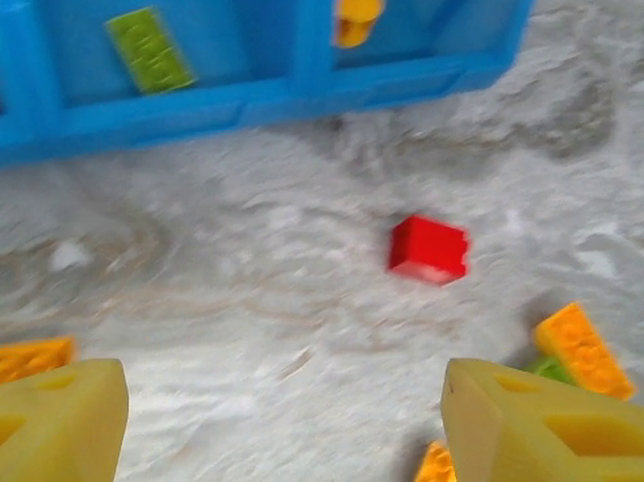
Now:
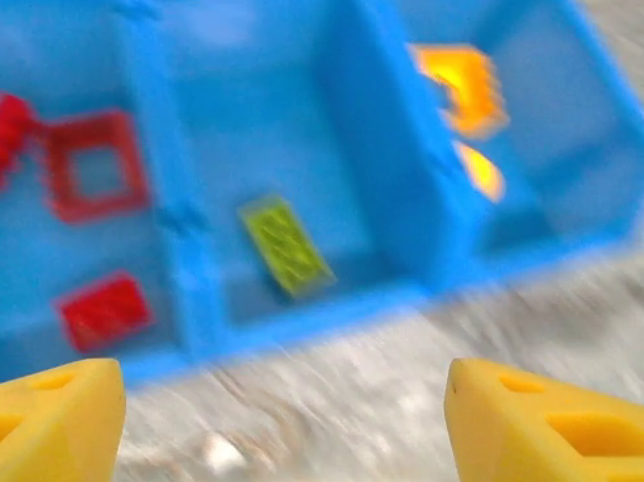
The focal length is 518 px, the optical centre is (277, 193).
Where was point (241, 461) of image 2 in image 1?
[88, 263]
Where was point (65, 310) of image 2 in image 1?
out of view
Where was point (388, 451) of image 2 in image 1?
[250, 261]
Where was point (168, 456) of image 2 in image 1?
[8, 252]
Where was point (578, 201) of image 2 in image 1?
[464, 31]
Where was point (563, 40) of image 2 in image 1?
out of view
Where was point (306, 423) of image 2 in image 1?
[163, 231]
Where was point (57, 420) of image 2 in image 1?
on the gripper
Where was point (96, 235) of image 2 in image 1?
out of view
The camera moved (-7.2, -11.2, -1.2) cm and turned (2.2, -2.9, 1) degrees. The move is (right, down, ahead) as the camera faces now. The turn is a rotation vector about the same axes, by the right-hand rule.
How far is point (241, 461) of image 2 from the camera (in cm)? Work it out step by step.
Match in image 1: (88, 263)
Lens distortion: small
With the camera's turn undone = (88, 263) rotated by (-2.2, 2.9, -1) degrees = (118, 285)
Shift in y = 285 − 461 = -176 px
Pixels from centre = 285 − 193 = 92 px
Depth = (focal length × move down − pixels from centre × move ahead) / shift = (518 × (-11.2) − 92 × (-1.2)) / (-176) = (-5801.6 − (-110.4)) / (-176) = -5691.2 / (-176) = 32.3 cm
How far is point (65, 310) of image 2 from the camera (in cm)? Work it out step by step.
Match in image 1: out of view, so can't triangulate
Depth by eye ≈ 30.8 cm
